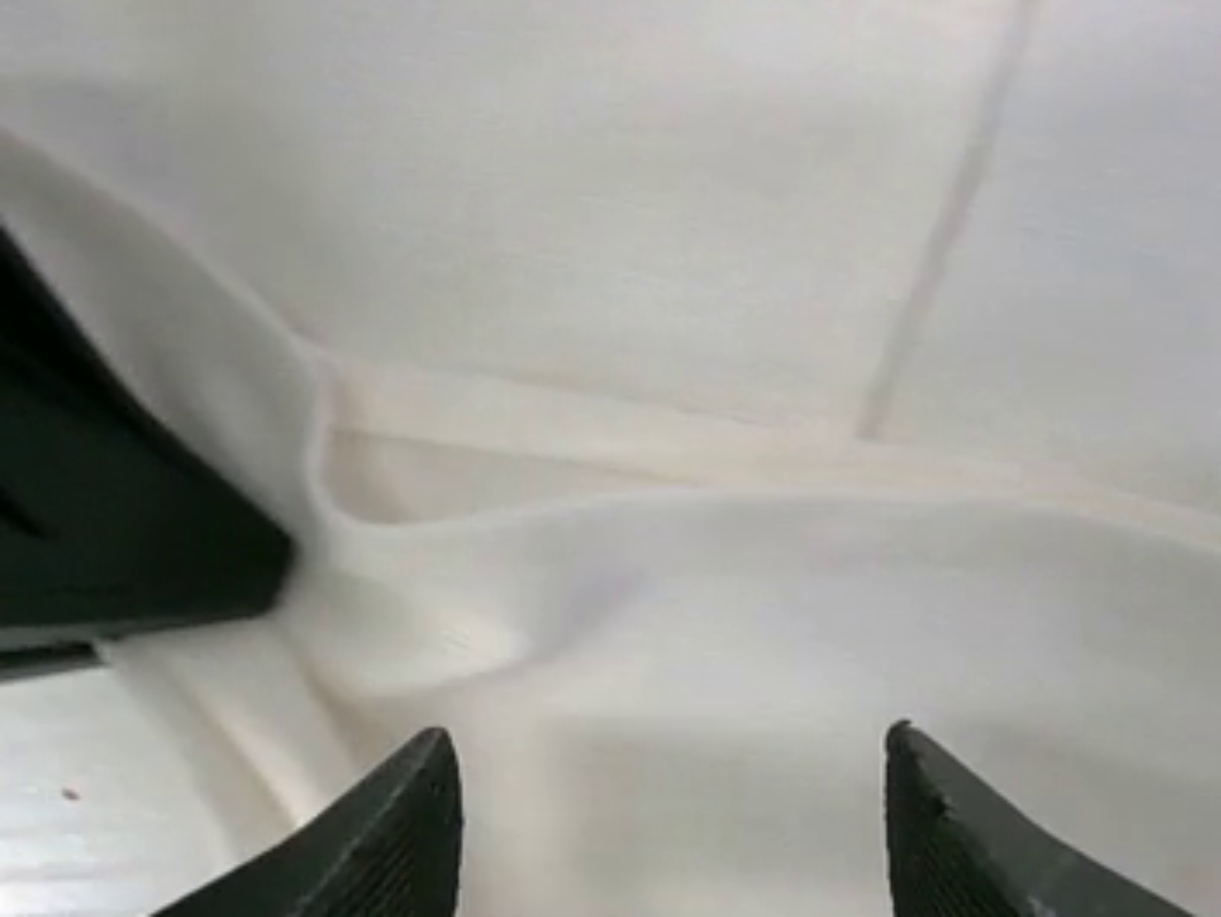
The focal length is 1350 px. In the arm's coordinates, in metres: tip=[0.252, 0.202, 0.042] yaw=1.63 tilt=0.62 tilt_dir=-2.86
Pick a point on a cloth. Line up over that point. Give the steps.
Cloth: pixel (1084, 263)
Spot straight below the gripper: (709, 658)
Offset right in the picture ≈ 0.045 m
Offset up in the picture ≈ 0.053 m
Picture right, in the arm's axes = (cos(yaw), sin(yaw)) = (cos(1.63), sin(1.63)) = (-0.059, 0.998)
Picture up, in the arm's axes = (-sin(yaw), cos(yaw)) = (-0.998, -0.059)
Move = offset right × picture right + offset up × picture up = 0.045 × (-0.059, 0.998) + 0.053 × (-0.998, -0.059) = (-0.056, 0.042) m
Goal = tip + move = (0.252, 0.202) + (-0.056, 0.042) = (0.196, 0.244) m
Length of the move = √((-0.056)² + 0.042²) = 0.070 m
Lined up before moving (within 0.02 m)? 0.070 ≥ 0.02, so no
